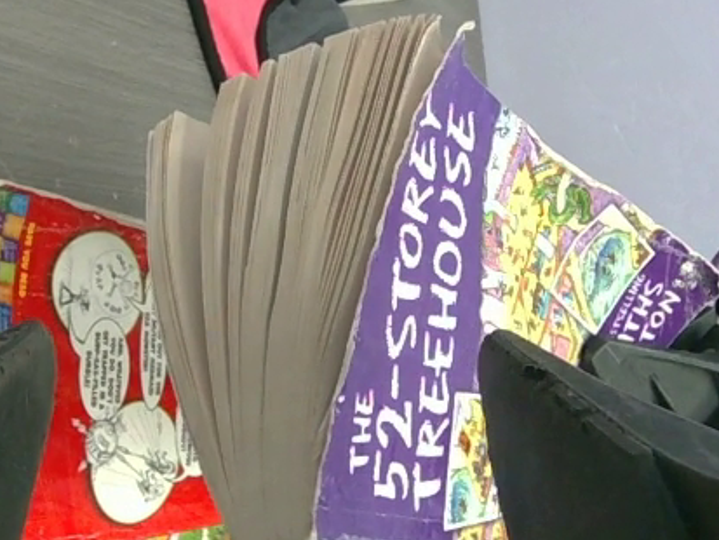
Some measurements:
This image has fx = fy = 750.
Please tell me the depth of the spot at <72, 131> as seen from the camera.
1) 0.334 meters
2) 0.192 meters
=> 1)
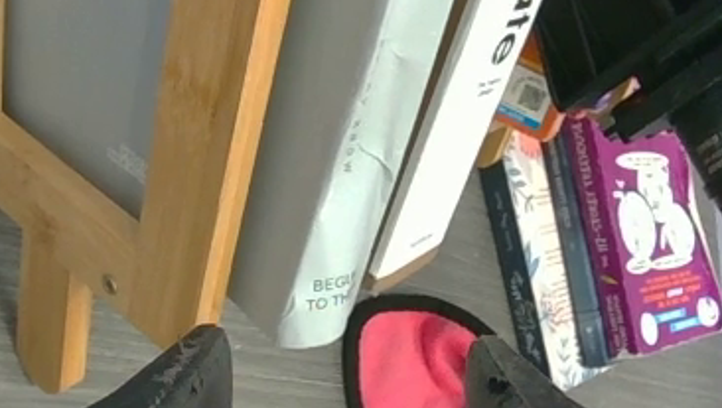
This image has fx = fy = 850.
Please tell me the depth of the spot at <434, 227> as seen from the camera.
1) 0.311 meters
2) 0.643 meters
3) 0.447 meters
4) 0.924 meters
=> 1)
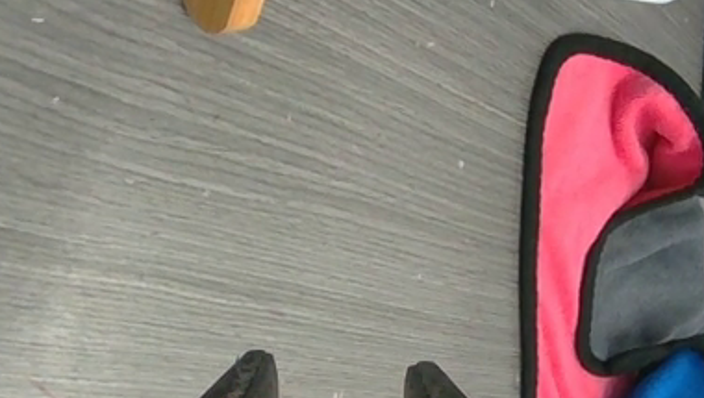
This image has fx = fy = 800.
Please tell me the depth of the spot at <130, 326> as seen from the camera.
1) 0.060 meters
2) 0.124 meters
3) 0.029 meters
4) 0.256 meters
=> 4)
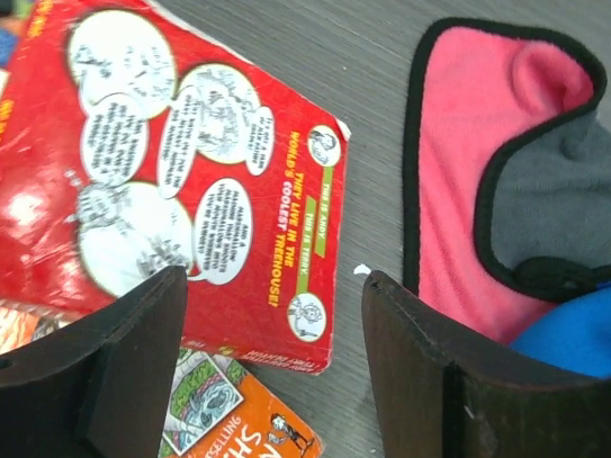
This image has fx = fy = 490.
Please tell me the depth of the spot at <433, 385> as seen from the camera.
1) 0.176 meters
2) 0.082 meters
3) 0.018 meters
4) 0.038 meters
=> 2)
